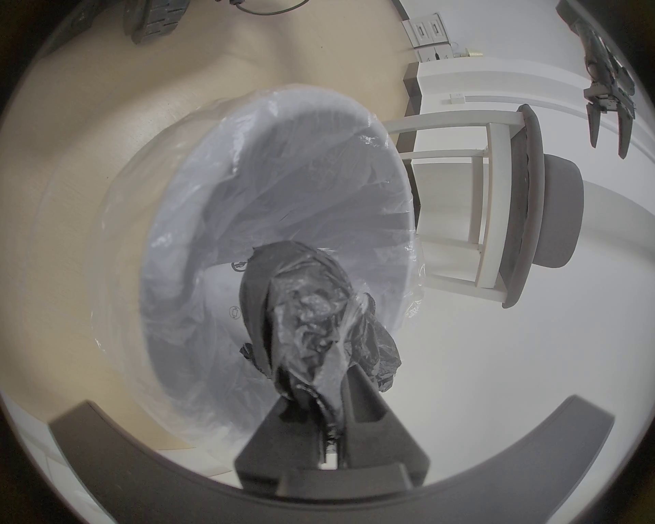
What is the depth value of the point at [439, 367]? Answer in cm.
about 55.8 cm
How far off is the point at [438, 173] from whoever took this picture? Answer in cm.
about 62.5 cm
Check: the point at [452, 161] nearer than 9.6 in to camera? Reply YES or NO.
NO
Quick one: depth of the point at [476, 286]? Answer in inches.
about 11.7 in
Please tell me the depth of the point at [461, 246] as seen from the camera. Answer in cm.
about 57.9 cm
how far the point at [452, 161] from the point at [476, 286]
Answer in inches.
about 21.2 in
